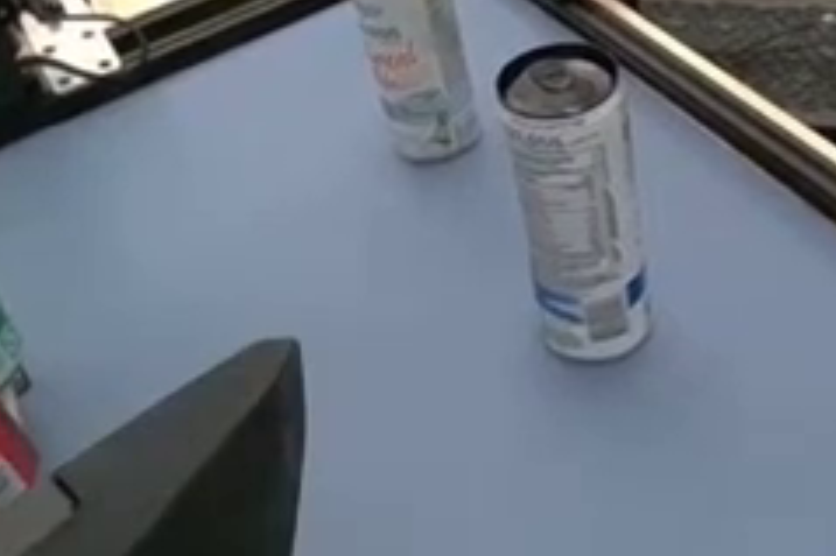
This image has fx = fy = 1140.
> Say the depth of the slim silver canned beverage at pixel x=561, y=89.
about 49.0 cm
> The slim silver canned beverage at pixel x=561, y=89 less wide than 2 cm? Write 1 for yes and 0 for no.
0
